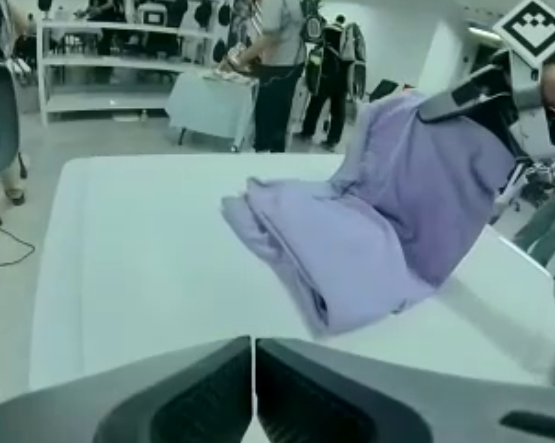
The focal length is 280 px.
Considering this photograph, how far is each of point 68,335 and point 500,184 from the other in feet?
1.483

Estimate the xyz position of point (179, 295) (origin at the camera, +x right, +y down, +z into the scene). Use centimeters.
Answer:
(-9.0, 6.9, 24.3)

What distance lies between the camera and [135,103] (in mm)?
2633

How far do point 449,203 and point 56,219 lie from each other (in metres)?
0.478

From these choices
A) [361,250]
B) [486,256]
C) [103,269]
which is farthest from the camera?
[486,256]

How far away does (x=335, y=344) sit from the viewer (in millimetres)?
242

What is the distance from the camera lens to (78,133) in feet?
7.096

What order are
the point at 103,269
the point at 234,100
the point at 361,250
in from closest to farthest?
1. the point at 103,269
2. the point at 361,250
3. the point at 234,100

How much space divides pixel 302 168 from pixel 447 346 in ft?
1.307

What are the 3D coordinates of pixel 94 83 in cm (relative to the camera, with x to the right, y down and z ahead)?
(-244.4, -186.4, 300.7)

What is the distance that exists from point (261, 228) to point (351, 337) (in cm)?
16.1

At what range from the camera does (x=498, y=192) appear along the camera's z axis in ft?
0.932

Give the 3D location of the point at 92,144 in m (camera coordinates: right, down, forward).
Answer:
(-1.607, -0.670, 2.054)

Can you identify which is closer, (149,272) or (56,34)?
(149,272)

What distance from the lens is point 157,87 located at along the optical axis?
3.262m

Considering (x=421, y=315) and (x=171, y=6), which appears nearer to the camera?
(x=421, y=315)

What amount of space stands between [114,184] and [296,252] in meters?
0.274

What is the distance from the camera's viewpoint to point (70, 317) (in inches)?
7.49

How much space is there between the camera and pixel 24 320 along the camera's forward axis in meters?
0.806

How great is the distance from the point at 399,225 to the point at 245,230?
0.661ft

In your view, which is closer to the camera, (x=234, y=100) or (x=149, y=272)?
(x=149, y=272)

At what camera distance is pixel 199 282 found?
26.1cm

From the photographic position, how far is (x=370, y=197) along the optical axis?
14.20 inches
